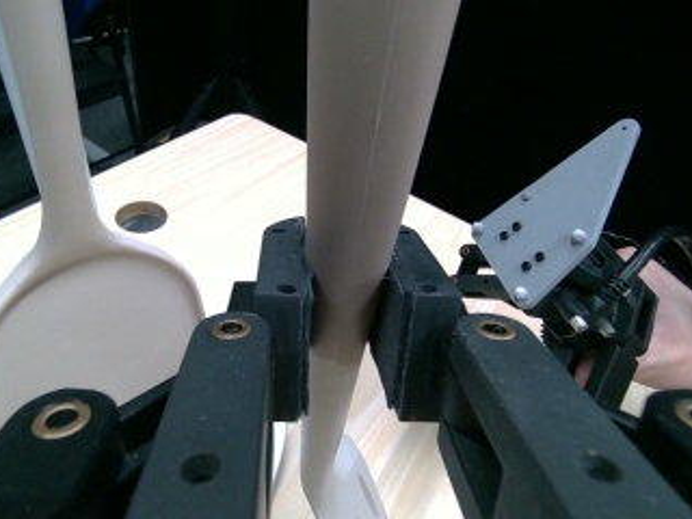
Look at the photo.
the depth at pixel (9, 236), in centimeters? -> 39.4cm.
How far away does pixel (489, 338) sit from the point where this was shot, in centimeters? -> 7.6cm or so.
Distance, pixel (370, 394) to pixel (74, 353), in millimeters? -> About 236mm, straight-line.
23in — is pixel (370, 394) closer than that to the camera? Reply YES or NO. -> YES
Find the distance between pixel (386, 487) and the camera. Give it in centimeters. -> The depth is 31.5cm.
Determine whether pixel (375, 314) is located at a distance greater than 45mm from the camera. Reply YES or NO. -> YES
